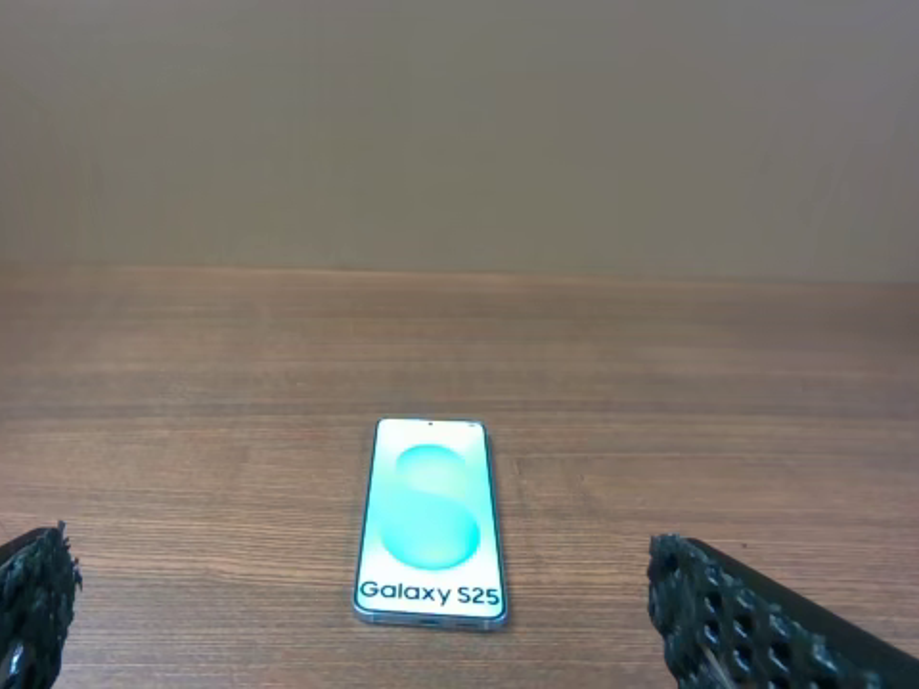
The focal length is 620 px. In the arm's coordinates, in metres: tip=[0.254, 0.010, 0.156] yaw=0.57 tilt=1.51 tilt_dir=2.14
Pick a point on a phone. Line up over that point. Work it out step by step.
Phone: pixel (431, 573)
Where the gripper would land: below the picture
Offset right in the picture ~ 0.030 m
Offset up in the picture ~ 0.138 m
Picture right, in the arm's axes = (cos(yaw), sin(yaw)) = (cos(0.57), sin(0.57)) = (0.842, 0.540)
Picture up, in the arm's axes = (-sin(yaw), cos(yaw)) = (-0.540, 0.842)
Move = offset right * picture right + offset up * picture up = 0.030 * (0.842, 0.540) + 0.138 * (-0.540, 0.842) = (-0.049, 0.132) m
Target = tip + move = (0.254, 0.010) + (-0.049, 0.132) = (0.205, 0.142) m
Length of the move = sqrt((-0.049)**2 + 0.132**2) = 0.141 m
Lined up to begin with (within 0.02 m)? 0.141 >= 0.02, so no
